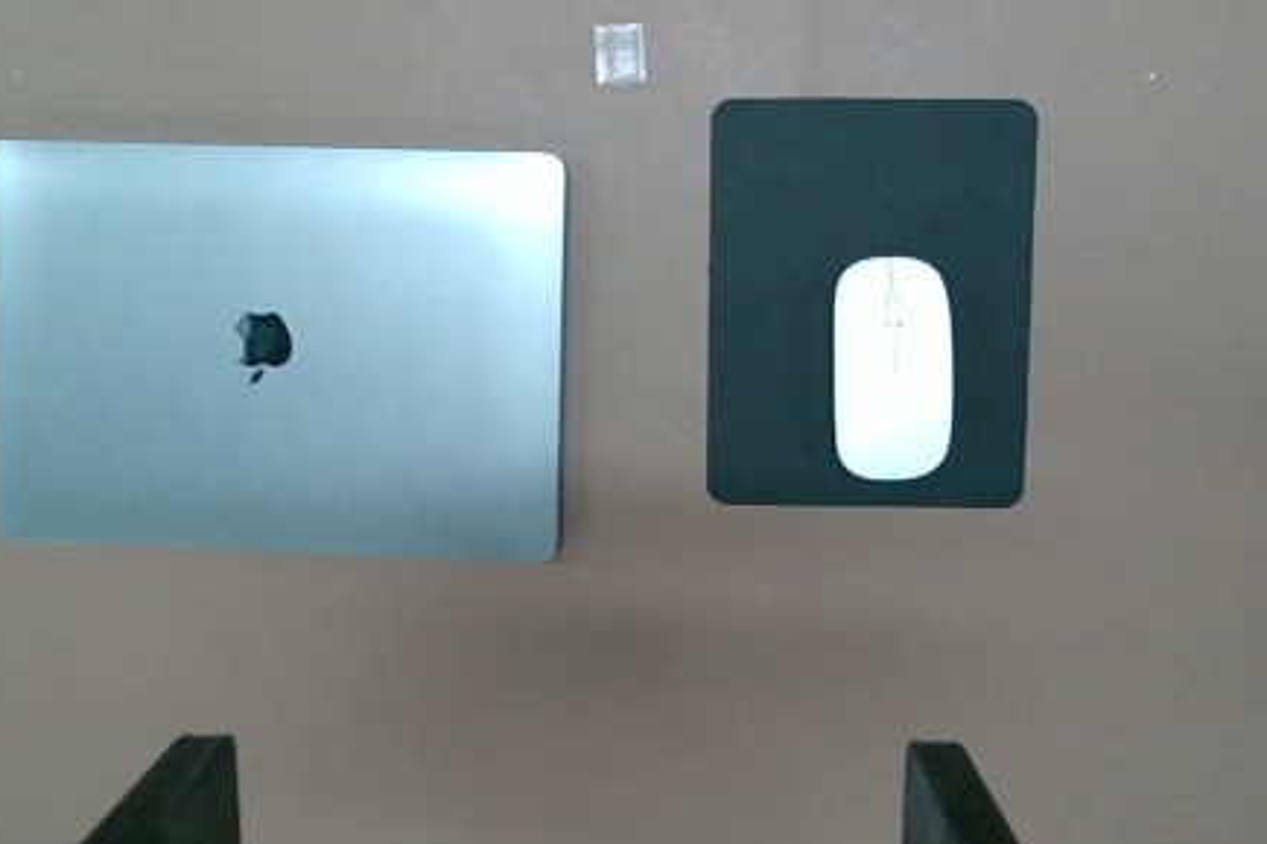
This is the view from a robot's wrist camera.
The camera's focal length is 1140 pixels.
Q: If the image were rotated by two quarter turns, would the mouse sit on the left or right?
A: left
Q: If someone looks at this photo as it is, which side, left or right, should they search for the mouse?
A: right
